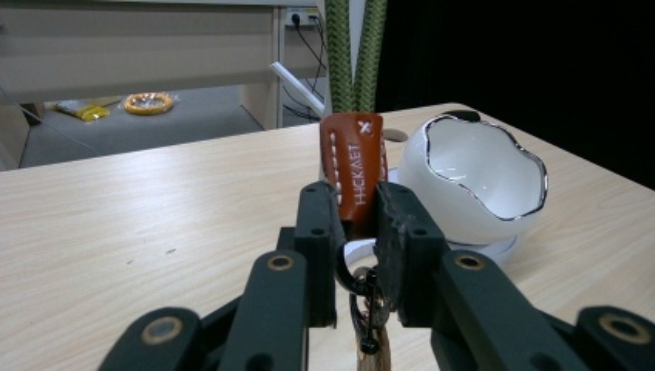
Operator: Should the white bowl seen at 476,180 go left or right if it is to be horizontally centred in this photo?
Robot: left
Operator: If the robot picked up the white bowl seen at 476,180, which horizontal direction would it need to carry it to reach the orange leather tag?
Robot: left
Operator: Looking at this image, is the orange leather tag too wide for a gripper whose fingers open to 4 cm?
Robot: nope
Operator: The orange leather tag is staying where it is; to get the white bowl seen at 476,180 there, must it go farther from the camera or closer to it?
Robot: closer
